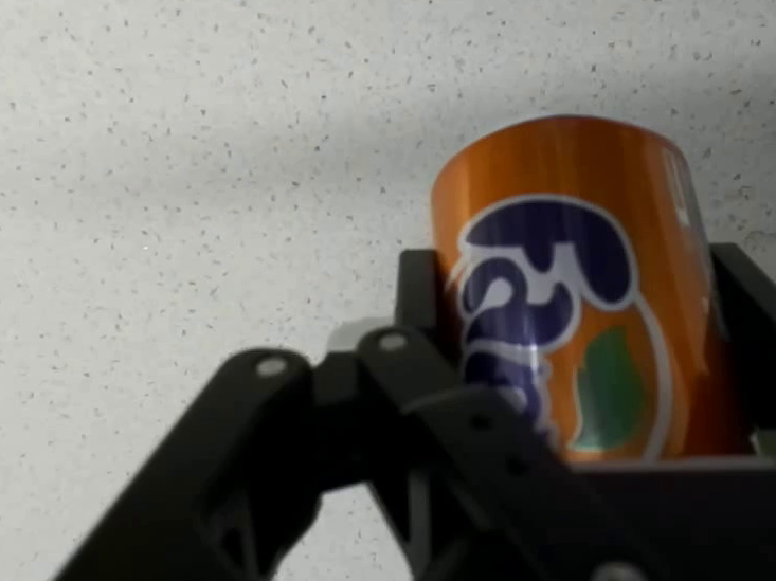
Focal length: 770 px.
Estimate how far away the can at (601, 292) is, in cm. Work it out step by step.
True span ≈ 4.9 cm
Endpoints: (457, 324), (712, 269)
Apparent span = √((712 - 457)² + (324 - 269)²) = 261 px
Distance = focal length × true span / apparent span = 770 × 4.9 / 261 = 14.5 cm
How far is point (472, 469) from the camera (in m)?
0.085
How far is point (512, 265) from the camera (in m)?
0.140
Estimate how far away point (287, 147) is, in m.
0.335
